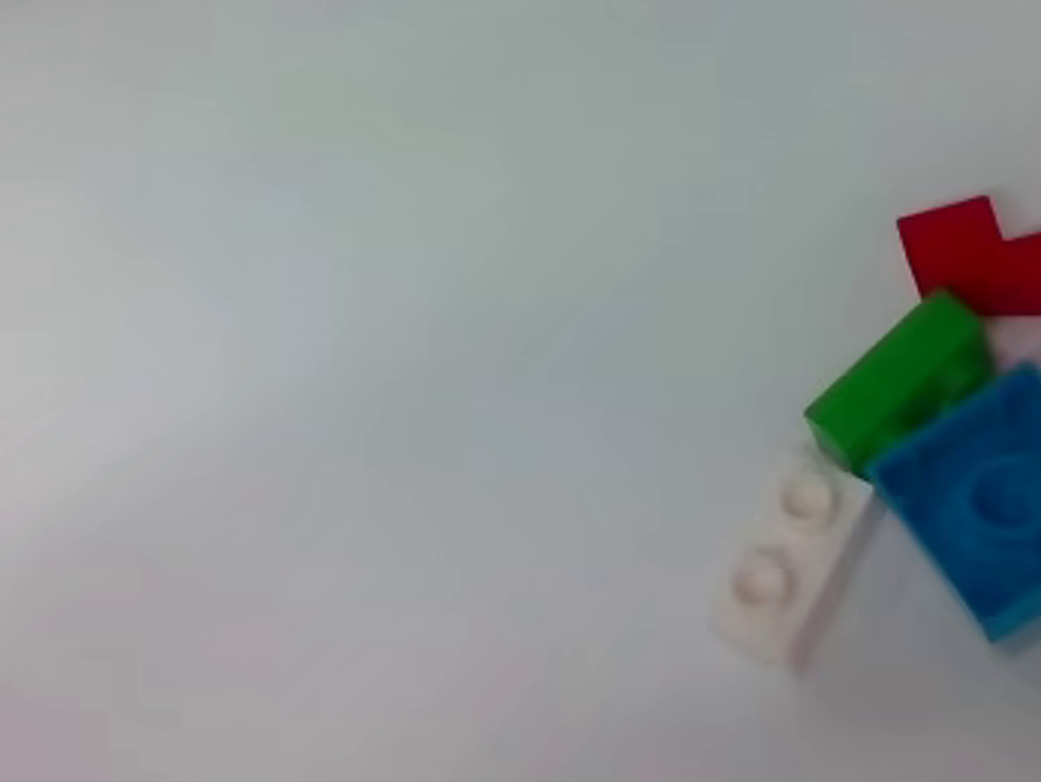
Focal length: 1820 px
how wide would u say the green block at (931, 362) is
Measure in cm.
1.4
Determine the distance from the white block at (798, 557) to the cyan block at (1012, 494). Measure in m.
0.036
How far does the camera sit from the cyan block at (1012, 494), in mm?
280
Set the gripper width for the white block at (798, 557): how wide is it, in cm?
1.6
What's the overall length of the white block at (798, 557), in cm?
3.3
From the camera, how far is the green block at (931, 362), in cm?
29.5
